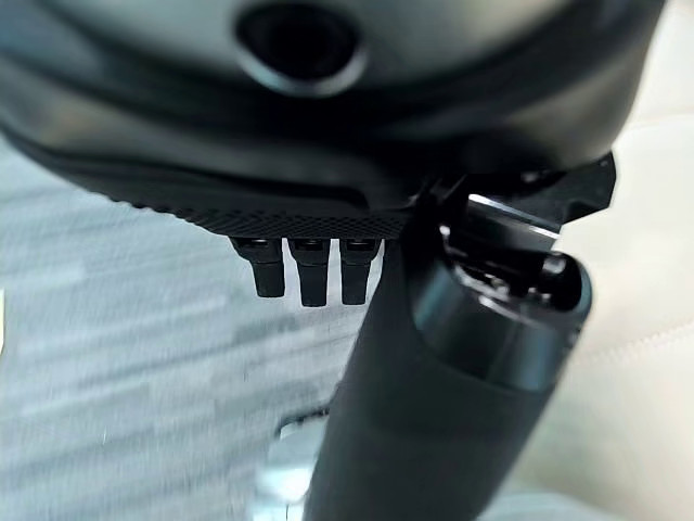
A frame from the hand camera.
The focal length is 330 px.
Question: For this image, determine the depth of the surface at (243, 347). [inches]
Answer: Depth: 25in.

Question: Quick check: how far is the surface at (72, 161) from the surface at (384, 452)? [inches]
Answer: They're about 3in apart.

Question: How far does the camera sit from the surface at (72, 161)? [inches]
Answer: Estimated at 2in.

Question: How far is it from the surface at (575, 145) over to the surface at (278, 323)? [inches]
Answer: approx 26in

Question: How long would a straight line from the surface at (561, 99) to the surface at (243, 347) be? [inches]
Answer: Approximately 26in.

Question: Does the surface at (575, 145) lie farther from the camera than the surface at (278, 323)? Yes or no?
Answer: No

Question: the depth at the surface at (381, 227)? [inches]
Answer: Maybe 3in.

